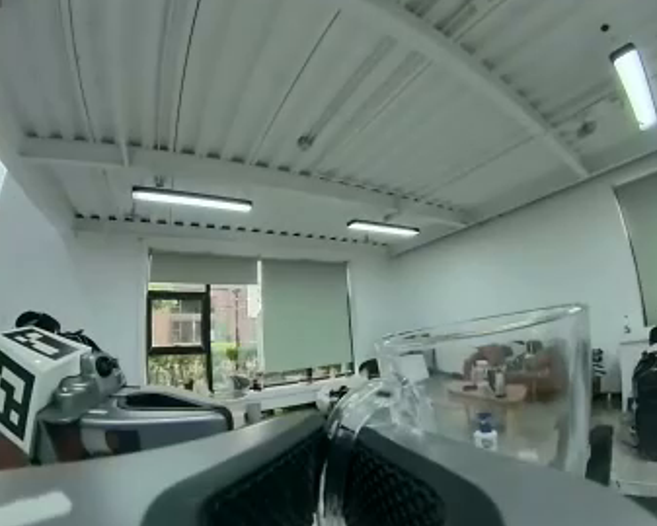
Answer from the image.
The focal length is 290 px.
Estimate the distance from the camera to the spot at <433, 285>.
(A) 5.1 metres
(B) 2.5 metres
A
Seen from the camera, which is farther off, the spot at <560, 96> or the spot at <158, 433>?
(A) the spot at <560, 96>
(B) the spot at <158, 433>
A
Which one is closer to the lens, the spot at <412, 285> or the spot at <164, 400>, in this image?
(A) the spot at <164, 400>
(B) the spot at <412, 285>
A
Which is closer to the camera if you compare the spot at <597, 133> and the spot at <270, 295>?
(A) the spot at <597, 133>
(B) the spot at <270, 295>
A
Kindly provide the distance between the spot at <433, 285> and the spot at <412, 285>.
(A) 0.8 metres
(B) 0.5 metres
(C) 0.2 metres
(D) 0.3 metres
B
